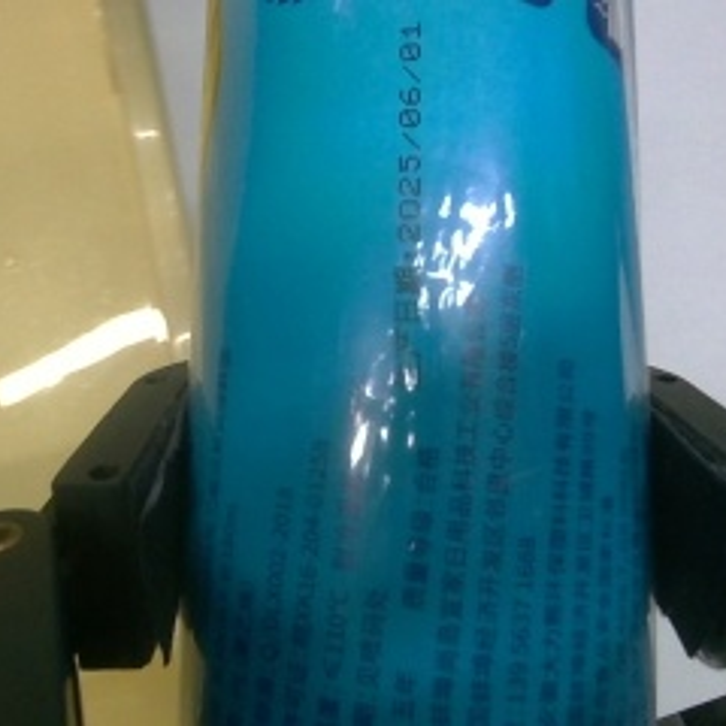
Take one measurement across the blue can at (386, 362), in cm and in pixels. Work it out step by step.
Real span: about 5.4 cm
Edges: (195, 362), (642, 362)
Span in pixels = 642 - 195 = 447 px
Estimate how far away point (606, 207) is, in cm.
7.5
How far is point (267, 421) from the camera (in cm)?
7.2
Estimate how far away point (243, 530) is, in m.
0.07
